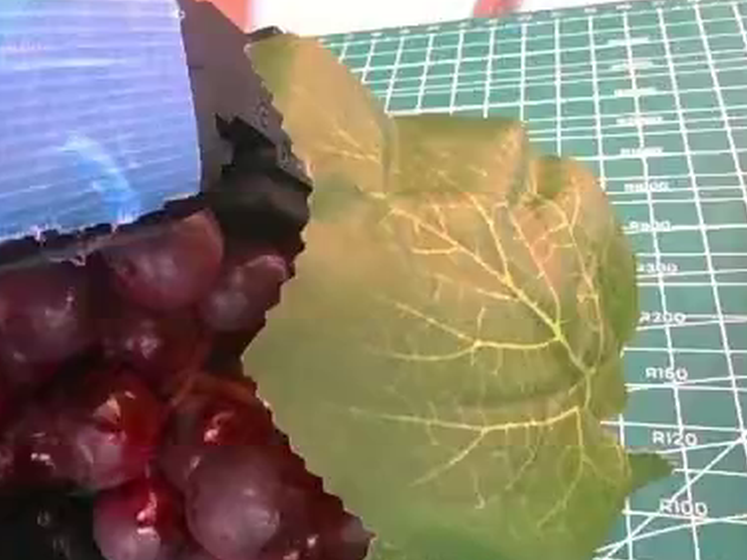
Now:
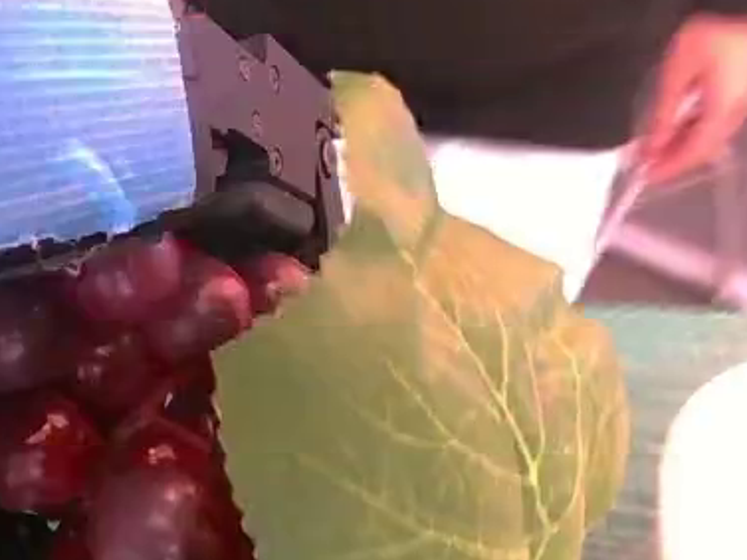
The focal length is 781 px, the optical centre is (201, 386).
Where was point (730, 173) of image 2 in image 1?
out of view
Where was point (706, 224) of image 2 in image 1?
out of view
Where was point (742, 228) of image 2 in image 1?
out of view
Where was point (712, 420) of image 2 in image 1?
out of view
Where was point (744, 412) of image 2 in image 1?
out of view
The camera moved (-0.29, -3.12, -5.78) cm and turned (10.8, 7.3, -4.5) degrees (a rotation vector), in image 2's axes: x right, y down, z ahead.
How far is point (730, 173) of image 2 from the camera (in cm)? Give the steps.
Same point in image 1: out of view, so can't triangulate
Depth by eye ≈ 153.0 cm
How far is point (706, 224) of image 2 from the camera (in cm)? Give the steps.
Same point in image 1: out of view, so can't triangulate
Depth by eye ≈ 158.2 cm
